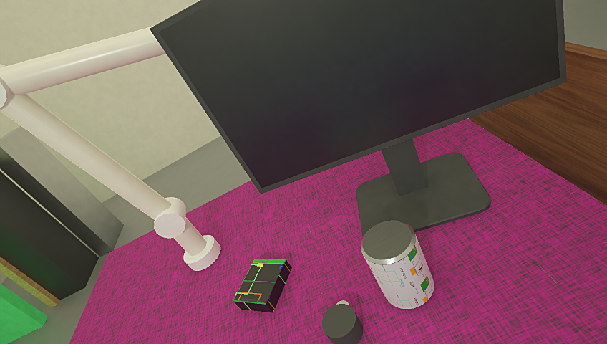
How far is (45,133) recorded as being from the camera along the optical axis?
0.58 metres

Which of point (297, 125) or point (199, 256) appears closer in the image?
point (297, 125)

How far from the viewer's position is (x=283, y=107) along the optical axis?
557mm

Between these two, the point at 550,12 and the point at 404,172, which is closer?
the point at 550,12

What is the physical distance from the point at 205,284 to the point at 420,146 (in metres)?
0.54

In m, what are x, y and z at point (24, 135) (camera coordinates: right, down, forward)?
(-1.788, -0.236, 2.267)

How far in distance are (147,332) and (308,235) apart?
369 mm

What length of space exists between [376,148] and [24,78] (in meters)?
0.56

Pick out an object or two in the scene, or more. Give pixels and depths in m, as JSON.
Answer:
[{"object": "cap", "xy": [342, 325], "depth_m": 0.487}, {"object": "box", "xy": [263, 285], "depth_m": 0.617}, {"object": "can", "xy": [398, 264], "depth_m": 0.440}, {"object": "monitor", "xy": [363, 87], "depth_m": 0.536}]

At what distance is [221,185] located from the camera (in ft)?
8.50

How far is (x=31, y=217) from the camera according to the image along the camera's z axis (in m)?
2.17

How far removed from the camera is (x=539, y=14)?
1.553 ft

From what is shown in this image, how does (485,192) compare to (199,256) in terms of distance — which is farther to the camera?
(199,256)

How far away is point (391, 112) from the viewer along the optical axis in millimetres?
559

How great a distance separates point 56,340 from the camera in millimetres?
1997

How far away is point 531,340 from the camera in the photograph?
404 millimetres

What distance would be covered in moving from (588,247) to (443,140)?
346 mm

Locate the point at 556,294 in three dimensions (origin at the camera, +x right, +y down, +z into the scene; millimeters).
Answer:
(308, 149, 430)
